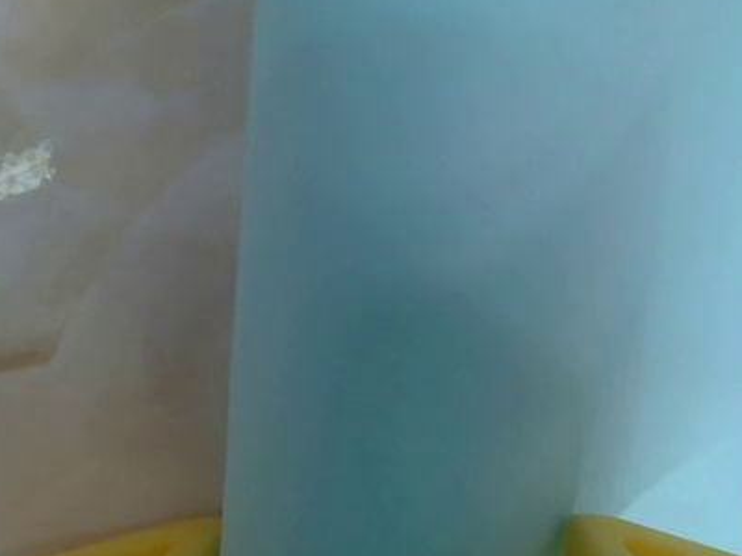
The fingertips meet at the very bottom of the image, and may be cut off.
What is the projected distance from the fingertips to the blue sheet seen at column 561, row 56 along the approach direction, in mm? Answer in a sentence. Depth-wise, along the approach, the blue sheet seen at column 561, row 56 lies in front of the fingers by 14 millimeters.
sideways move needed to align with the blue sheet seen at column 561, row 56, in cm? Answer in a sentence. Compared with the fingertips, the blue sheet seen at column 561, row 56 sits off to the side by 1.7 centimeters right.
